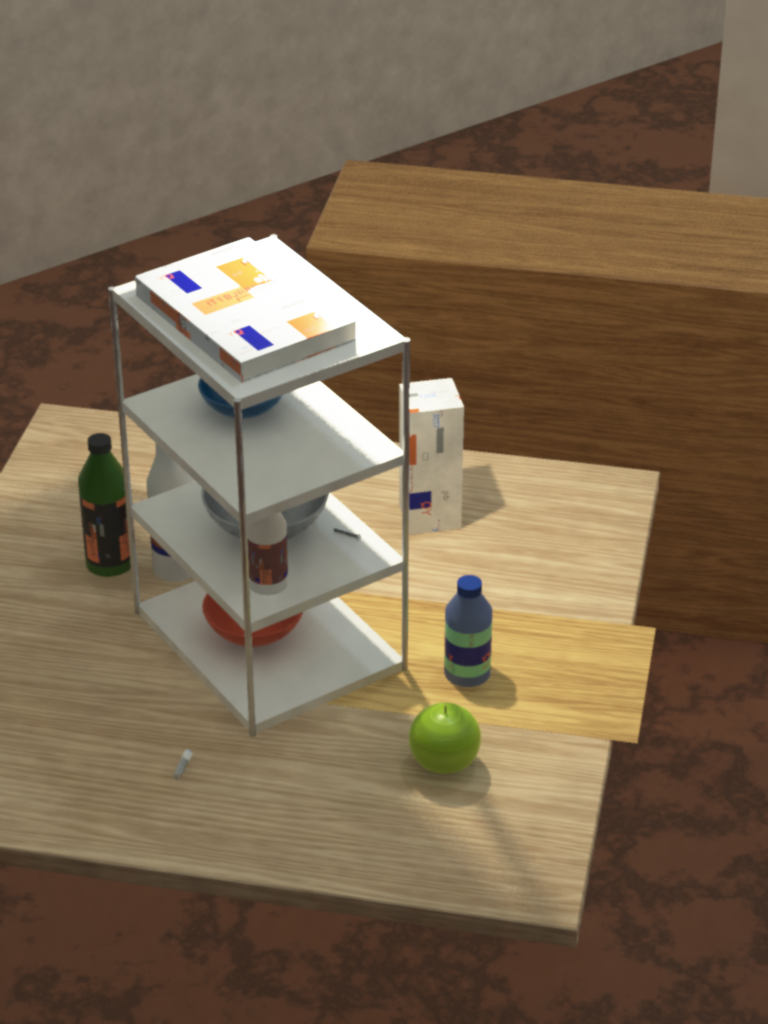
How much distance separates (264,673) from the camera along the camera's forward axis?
9.360 feet

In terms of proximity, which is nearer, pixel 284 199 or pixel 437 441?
pixel 437 441

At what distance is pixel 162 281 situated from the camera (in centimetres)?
265.5

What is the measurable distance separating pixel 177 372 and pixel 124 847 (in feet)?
8.275

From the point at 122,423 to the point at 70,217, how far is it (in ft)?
8.789

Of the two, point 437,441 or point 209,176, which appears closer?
point 437,441

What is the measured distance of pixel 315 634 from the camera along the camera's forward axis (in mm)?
2914

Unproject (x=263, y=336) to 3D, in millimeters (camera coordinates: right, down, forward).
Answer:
(-132, -192, 2559)

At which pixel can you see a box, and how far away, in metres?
[434,456], 3.039 metres

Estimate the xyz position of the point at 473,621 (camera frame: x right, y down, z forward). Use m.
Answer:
(0.107, 0.131, 2.797)

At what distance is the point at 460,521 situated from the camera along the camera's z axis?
3.110 m

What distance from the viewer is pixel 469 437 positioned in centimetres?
416.3

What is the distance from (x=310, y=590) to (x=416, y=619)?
262mm

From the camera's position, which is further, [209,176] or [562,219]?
[209,176]

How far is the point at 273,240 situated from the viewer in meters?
2.783

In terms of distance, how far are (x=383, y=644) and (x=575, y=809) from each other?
0.357m

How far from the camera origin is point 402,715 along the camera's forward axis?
2812 millimetres

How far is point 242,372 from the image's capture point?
8.281 feet
